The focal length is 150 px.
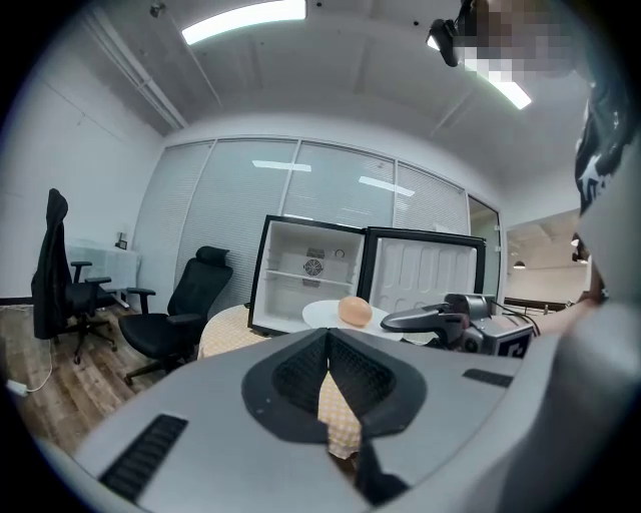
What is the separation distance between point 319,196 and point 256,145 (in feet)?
3.334

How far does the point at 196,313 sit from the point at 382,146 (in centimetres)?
247.9

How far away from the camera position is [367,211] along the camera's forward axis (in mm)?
1425

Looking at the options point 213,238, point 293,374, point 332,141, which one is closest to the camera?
point 293,374

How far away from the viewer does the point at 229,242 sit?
1.327m

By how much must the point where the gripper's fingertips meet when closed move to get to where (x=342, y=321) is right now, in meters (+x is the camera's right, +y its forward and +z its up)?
(0.021, 0.112, -0.047)

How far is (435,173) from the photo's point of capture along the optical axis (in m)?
1.497

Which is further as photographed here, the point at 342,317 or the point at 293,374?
the point at 342,317

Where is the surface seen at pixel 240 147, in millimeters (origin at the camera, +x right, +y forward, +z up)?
(-972, 1430, 1281)

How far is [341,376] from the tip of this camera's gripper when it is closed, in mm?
37

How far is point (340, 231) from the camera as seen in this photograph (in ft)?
1.886

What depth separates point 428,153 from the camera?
60.44 inches

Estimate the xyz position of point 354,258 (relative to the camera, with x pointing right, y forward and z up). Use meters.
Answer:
(0.134, 0.653, -0.008)

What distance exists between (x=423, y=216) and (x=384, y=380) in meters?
1.831

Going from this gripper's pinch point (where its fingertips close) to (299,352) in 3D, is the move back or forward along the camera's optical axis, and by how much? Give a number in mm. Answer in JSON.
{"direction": "back", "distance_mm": 35}

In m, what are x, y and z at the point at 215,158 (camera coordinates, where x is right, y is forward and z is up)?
(-1.286, 1.402, 1.169)

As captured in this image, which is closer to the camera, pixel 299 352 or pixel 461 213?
pixel 299 352

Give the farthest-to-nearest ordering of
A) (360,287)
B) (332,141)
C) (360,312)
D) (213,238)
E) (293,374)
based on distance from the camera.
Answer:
(332,141) > (213,238) > (360,287) > (360,312) > (293,374)

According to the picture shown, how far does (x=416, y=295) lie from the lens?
44.0 cm

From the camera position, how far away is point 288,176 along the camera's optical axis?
141.6cm

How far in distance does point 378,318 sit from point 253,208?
1486 mm

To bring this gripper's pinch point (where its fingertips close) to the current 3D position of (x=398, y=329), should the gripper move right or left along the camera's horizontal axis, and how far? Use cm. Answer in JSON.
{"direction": "right", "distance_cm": 9.1}

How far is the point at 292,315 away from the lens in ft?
2.314

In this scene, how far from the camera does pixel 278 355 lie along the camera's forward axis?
6.9 centimetres

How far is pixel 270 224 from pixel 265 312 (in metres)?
0.385

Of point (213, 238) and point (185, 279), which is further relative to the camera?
point (213, 238)

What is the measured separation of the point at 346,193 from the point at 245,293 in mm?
1355
